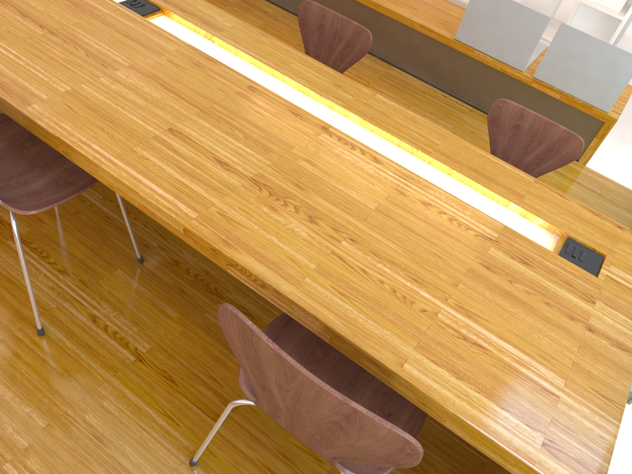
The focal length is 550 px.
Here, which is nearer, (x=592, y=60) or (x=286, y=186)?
(x=286, y=186)

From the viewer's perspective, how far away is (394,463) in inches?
33.1

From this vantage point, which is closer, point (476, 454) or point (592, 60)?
point (476, 454)

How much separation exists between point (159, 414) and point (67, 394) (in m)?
0.24

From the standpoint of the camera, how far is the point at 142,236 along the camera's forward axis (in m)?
1.82

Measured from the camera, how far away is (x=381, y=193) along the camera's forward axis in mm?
1263

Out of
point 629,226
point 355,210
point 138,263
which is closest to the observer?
point 355,210

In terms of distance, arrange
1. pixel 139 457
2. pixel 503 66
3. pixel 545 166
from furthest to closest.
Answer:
pixel 503 66 → pixel 545 166 → pixel 139 457

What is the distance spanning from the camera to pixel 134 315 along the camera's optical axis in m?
1.61

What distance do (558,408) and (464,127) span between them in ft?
8.43

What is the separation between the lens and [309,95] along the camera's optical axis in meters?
1.52

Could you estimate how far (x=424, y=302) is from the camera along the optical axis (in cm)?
106

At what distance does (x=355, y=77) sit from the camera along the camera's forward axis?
3.45 meters

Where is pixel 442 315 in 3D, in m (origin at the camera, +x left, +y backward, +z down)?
(-0.24, -1.05, 0.15)

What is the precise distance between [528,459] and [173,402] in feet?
3.03

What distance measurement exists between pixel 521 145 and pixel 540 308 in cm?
128

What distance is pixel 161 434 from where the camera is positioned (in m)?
1.39

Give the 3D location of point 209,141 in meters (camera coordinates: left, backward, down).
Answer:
(0.25, -1.27, -0.22)

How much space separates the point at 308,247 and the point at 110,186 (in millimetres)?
446

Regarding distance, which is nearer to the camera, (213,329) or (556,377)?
(556,377)

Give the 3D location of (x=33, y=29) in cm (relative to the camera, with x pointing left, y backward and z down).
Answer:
(74, -144, -54)

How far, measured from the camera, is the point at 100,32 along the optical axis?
1.50m

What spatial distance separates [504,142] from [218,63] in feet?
4.22
